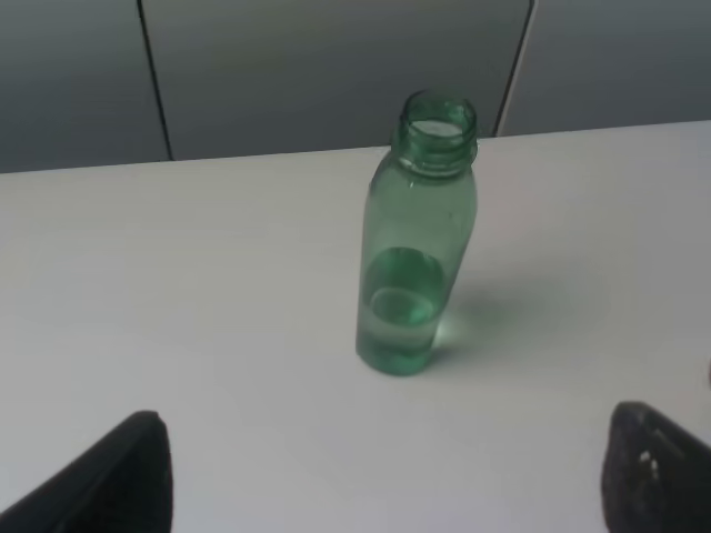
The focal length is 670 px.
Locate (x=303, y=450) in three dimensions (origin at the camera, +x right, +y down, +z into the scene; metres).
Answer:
(-0.037, 0.114, 0.428)

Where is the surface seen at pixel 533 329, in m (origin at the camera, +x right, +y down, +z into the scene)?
(0.129, 0.044, 0.504)

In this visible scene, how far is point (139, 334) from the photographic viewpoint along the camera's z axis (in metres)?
0.475

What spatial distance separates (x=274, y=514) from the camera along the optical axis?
40.2cm

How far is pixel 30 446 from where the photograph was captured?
0.418m

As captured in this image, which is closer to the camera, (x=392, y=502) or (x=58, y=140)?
(x=392, y=502)

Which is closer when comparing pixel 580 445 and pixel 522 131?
pixel 580 445

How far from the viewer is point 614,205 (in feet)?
1.977

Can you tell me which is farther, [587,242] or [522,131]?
[522,131]

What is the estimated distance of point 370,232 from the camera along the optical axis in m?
0.380

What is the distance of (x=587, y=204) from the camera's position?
59.8cm

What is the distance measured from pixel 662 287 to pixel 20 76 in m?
0.609

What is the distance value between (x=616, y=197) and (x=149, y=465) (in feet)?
1.878

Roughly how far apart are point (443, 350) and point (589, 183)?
9.45 inches

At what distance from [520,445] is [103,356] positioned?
284 mm

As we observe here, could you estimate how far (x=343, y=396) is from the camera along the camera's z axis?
0.455 meters

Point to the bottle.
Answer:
[413,238]

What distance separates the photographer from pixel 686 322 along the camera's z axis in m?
0.527
